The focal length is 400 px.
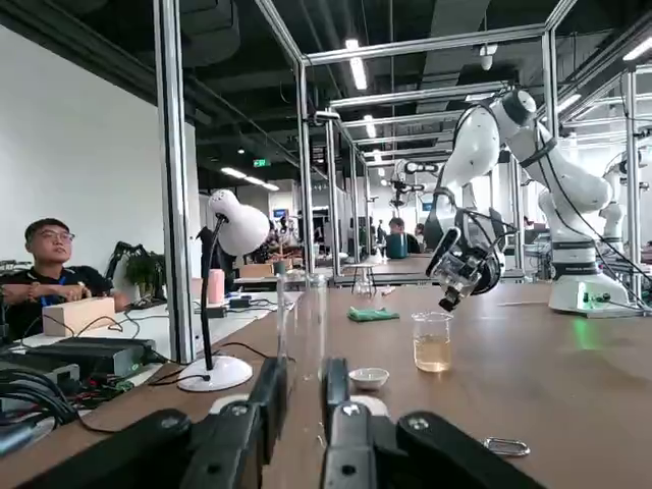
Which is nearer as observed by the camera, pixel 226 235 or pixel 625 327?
pixel 226 235

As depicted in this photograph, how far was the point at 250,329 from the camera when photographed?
1165mm

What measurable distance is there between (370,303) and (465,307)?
1.176 ft

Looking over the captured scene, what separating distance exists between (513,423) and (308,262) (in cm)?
159.0

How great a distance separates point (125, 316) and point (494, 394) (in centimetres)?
140.3

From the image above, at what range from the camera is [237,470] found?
8.4cm

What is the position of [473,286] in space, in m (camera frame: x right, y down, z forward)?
(0.330, 0.083, 0.896)

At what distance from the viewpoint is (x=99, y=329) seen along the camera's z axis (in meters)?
1.318

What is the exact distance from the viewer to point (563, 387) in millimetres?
625

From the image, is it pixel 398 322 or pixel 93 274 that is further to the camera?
pixel 93 274

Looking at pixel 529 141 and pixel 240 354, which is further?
pixel 529 141

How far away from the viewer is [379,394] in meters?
0.639

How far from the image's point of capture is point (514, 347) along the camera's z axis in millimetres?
847

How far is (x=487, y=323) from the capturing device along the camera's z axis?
108.5 centimetres

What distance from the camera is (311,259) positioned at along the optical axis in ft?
6.763

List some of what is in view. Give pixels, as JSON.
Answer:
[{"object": "clear glass tube", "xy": [304, 327]}]

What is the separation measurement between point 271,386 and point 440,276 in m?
0.831

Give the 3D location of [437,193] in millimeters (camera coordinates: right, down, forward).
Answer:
(285, -148, 1028)
